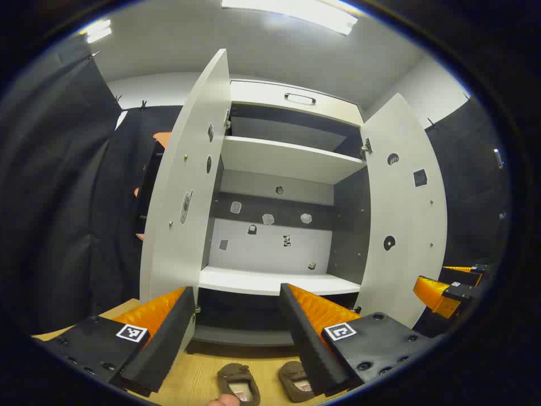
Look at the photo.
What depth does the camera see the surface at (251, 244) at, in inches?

About 28.1 inches from the camera.

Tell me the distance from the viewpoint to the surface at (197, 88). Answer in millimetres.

Looks like 219 millimetres.

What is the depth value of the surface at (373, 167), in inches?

Roughly 20.7 inches.

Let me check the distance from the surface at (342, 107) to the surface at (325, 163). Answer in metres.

0.331 metres

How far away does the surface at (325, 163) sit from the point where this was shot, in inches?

25.0 inches, roughly.

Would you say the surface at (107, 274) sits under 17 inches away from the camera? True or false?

false

